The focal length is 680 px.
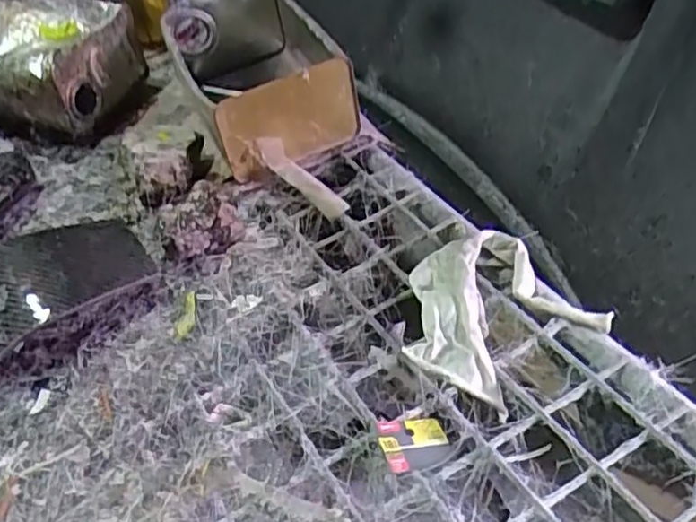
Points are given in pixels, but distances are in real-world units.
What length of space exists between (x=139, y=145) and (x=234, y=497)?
1.513 ft

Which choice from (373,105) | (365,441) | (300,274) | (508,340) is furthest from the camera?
(373,105)

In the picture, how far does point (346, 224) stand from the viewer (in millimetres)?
723

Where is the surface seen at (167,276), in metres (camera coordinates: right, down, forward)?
(-0.180, 0.016, 0.671)

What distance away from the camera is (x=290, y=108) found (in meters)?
0.754

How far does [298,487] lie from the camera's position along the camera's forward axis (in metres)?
0.495

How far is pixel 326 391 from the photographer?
0.563 m

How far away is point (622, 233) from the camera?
49.07 inches

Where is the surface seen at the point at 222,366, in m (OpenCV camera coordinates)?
(-0.110, 0.093, 0.594)

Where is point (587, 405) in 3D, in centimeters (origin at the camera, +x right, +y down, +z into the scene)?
(19.0, 11.5, 55.1)

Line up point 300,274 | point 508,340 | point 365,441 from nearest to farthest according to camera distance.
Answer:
point 365,441, point 508,340, point 300,274

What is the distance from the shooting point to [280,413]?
553mm

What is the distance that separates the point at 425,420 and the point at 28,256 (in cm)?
40.2

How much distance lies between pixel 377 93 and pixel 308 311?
1386 mm

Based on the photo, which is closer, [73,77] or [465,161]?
[73,77]

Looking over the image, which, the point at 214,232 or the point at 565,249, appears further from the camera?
the point at 565,249

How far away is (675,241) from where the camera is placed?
1153mm

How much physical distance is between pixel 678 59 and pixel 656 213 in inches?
9.82

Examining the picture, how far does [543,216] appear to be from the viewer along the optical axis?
1405 mm

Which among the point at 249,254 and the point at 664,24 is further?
the point at 664,24

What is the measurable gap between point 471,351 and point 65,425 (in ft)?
1.118

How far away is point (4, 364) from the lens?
0.601 m

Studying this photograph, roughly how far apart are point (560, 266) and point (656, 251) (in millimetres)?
258
